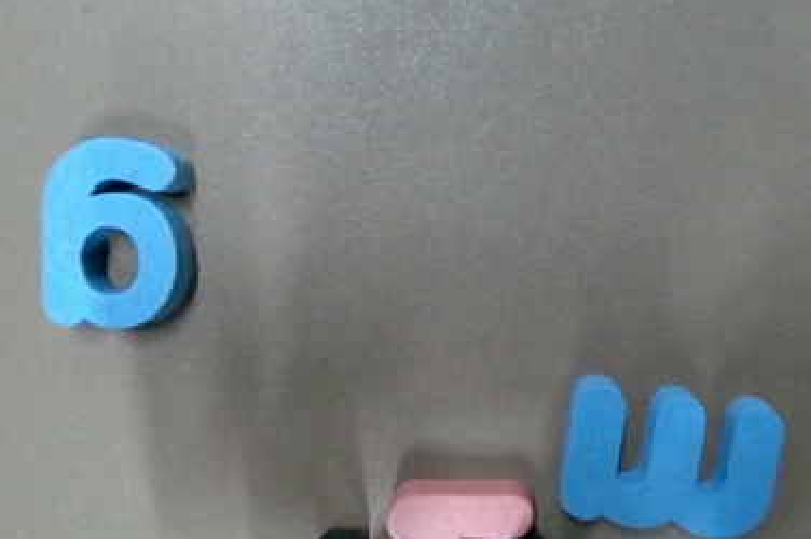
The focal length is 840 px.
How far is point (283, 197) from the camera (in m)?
0.148
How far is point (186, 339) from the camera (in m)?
0.151
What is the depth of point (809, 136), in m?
0.145
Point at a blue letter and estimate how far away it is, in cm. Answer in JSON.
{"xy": [102, 184], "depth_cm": 14.2}
